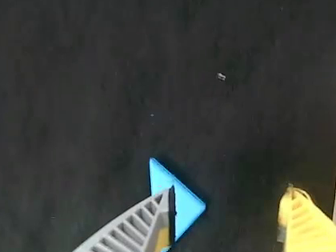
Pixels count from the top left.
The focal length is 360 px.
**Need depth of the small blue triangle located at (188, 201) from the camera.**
~16.4 cm

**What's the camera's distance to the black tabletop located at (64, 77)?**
~18.0 cm

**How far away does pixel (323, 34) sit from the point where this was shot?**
~16.6 cm

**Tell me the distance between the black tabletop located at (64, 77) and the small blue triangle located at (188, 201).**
~8.3 cm

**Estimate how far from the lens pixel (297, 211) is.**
~11.0 cm

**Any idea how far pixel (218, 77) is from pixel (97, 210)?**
~8.5 cm

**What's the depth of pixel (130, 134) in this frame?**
~17.4 cm

